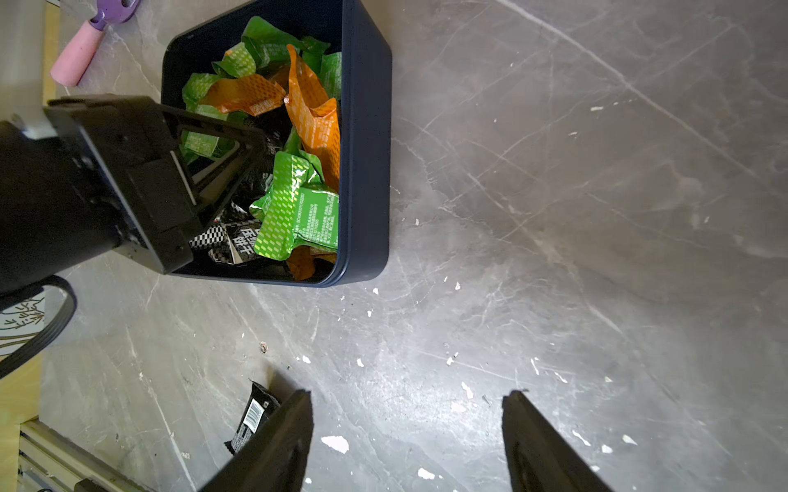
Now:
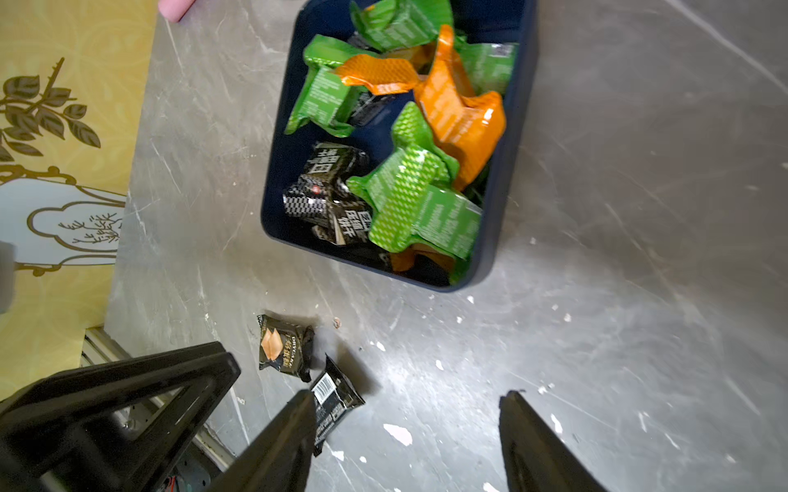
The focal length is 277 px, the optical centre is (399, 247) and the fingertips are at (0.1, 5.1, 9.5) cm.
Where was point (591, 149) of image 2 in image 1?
[447, 127]
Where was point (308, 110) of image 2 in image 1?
[192, 145]
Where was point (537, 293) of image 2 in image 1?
[429, 270]
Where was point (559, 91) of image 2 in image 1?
[413, 83]
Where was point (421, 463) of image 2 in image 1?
[360, 467]
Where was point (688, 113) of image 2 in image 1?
[514, 80]
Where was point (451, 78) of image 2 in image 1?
[302, 93]
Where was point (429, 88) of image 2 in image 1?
[292, 104]
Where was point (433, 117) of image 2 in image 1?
[300, 130]
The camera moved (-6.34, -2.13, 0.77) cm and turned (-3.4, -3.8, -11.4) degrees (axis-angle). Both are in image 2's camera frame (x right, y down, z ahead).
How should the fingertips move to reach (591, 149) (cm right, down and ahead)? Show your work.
In image 1: (447, 127)
Lens distortion: small
With the camera's turn undone = (447, 127) rotated by (3.4, 3.8, 11.4) degrees = (493, 119)
Disparity in x = 493 - 591 = -98 px
Pixels from centre = 493 - 399 = 94 px
Depth = (focal length × move right - pixels from centre × move ahead) / disparity = (277 × (-6.34) - 94 × 0.77) / (-98) = (-1756.18 - 72.38) / (-98) = -1828.56 / (-98) = 18.7 cm
Right of the camera ≈ 12.9 cm
Down from the camera ≈ -6.2 cm
Offset = (right, down, depth) - fingertips = (12.9, -6.2, 18.7) - (0.1, 5.1, 9.5) = (12.8, -11.3, 9.2) cm
If I closed now, would that point be between the fingertips? no
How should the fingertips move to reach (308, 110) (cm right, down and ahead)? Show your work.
In image 1: (192, 145)
Lens distortion: small
With the camera's turn undone = (192, 145) rotated by (3.4, 3.8, 11.4) degrees = (239, 94)
Disparity in x = 239 - 308 = -69 px
Pixels from centre = 239 - 399 = -160 px
Depth = (focal length × move right - pixels from centre × move ahead) / disparity = (277 × (-6.34) - (-160) × 0.77) / (-69) = (-1756.18 - (-123.2)) / (-69) = -1632.98 / (-69) = 23.7 cm
Right of the camera ≈ -7.9 cm
Down from the camera ≈ -11.0 cm
Offset = (right, down, depth) - fingertips = (-7.9, -11.0, 23.7) - (0.1, 5.1, 9.5) = (-8.0, -16.1, 14.2) cm
If I closed now, would that point be between the fingertips? no
